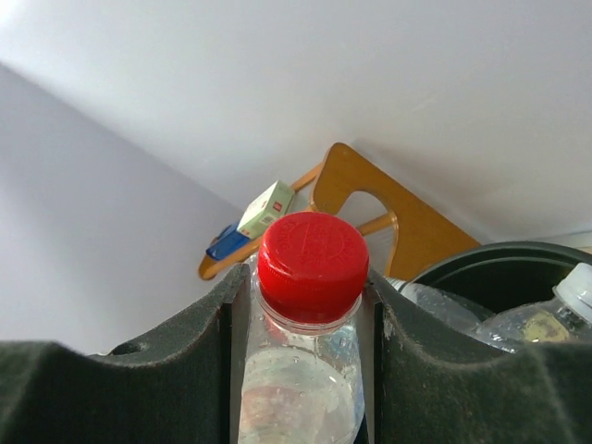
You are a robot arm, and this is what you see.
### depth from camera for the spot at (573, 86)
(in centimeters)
I'd say 32.8cm.

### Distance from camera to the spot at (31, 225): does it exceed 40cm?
yes

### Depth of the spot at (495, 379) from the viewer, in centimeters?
4.0cm or so.

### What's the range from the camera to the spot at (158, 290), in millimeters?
869mm or so.

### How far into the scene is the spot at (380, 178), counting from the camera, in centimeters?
53.2cm or so.

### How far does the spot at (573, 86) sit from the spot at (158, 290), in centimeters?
Around 80.2cm, point to point.

